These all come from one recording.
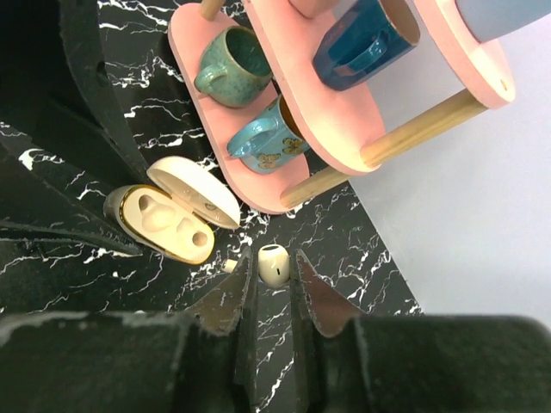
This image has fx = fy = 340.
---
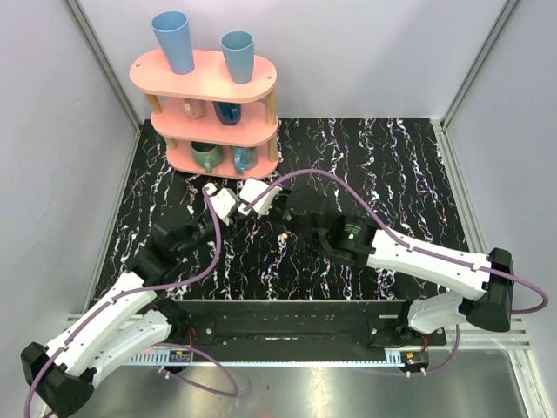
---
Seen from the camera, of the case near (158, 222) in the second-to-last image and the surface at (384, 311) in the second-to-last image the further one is the surface at (384, 311) in the second-to-last image.
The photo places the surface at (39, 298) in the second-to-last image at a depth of 339 mm.
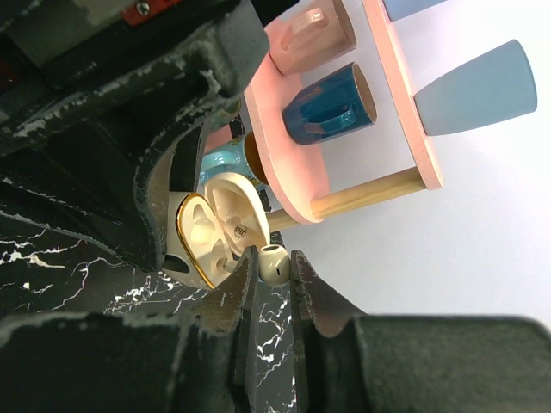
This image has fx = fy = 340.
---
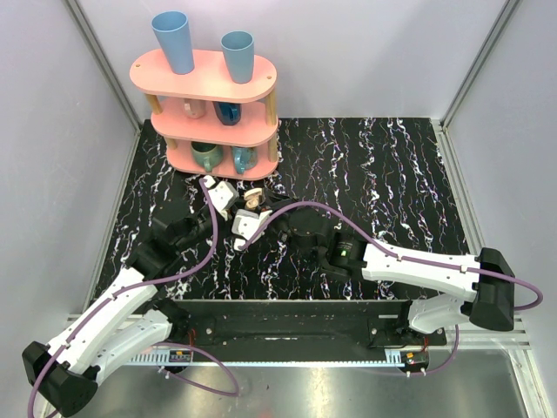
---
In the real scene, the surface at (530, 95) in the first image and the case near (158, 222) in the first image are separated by 566 mm, point to point.
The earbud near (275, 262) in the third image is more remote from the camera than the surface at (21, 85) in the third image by 71 mm.
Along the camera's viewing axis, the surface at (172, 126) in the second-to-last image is 63 mm out.
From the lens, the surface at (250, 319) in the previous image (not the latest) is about 78 mm away.
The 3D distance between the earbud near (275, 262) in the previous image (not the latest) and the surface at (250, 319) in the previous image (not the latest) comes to 63 mm.
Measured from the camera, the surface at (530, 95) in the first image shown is 487 mm away.
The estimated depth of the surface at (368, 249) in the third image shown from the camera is 687 mm.
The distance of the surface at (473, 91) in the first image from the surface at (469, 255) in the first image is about 436 mm.
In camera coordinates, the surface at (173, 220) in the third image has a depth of 129 mm.
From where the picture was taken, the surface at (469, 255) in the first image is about 639 mm away.
